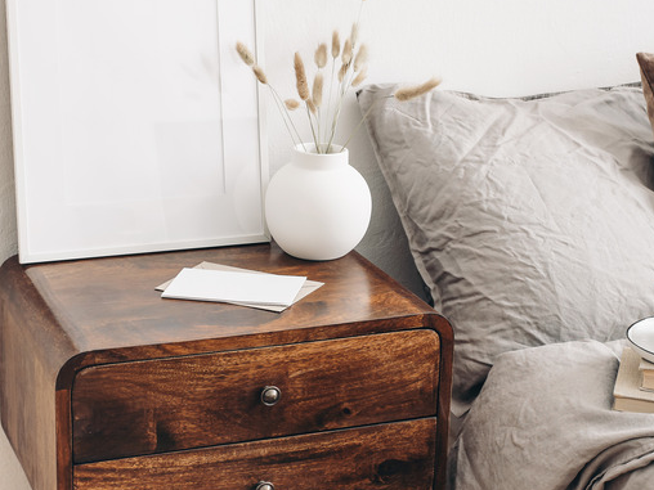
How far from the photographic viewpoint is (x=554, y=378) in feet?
3.94

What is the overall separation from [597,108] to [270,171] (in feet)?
1.74

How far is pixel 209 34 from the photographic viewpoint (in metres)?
1.41

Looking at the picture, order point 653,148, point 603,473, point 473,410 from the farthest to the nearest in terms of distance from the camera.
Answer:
point 653,148
point 473,410
point 603,473

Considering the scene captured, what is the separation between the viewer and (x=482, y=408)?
1.27m

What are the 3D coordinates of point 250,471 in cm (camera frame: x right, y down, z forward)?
(-9, 26, 117)

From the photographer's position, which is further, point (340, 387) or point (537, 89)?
point (537, 89)

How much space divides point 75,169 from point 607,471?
0.77m

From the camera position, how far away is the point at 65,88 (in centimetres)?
134

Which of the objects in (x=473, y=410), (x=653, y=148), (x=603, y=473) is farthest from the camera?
(x=653, y=148)

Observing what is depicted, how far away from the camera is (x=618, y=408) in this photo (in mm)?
1119

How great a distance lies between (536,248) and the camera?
4.47 ft

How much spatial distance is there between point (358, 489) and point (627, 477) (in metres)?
0.33

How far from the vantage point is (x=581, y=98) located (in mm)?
1616

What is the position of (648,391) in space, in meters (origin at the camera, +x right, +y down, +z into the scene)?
(0.36, 0.16, 1.11)

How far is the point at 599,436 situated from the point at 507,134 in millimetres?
540

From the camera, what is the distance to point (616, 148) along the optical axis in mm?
1544

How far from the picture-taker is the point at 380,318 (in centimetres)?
119

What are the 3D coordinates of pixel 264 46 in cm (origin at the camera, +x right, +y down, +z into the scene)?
(-9, -28, 146)

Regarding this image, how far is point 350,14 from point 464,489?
2.36ft

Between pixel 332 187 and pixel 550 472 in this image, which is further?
pixel 332 187

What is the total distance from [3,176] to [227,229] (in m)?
0.31

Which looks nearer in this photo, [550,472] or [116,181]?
[550,472]
